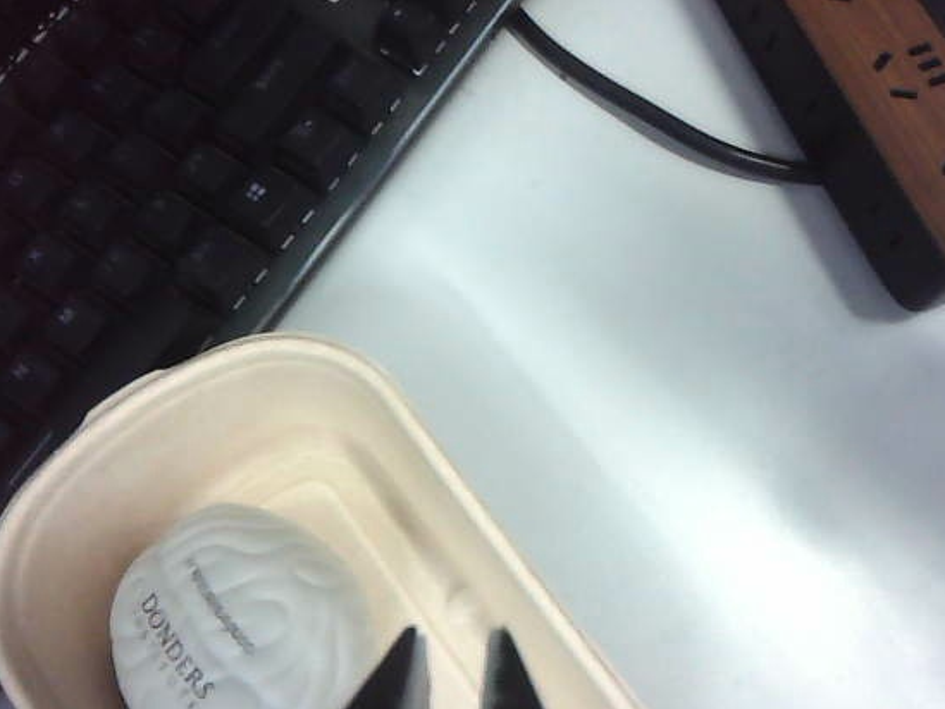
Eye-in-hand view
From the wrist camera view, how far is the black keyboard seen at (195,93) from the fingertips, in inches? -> 8.1 in
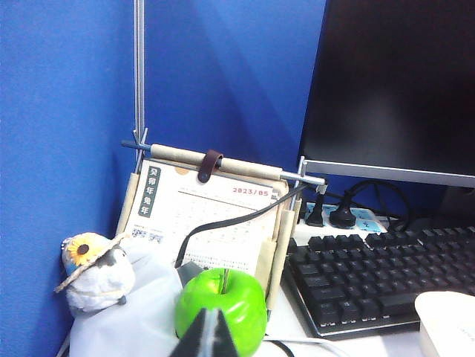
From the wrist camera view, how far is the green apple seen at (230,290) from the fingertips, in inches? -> 8.2 in
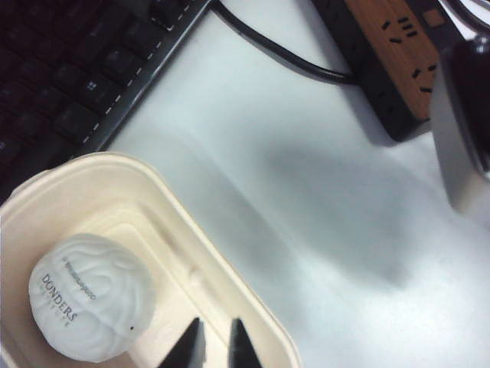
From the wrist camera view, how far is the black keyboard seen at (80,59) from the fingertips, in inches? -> 7.8 in
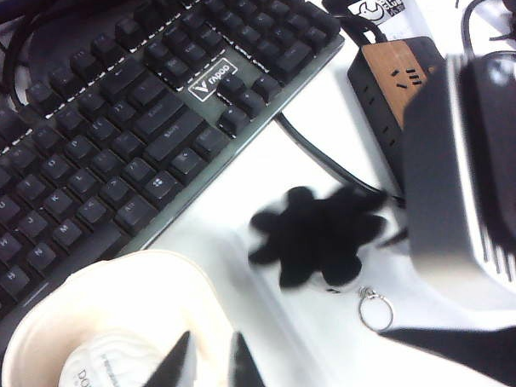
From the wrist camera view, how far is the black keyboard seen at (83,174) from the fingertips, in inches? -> 7.5 in
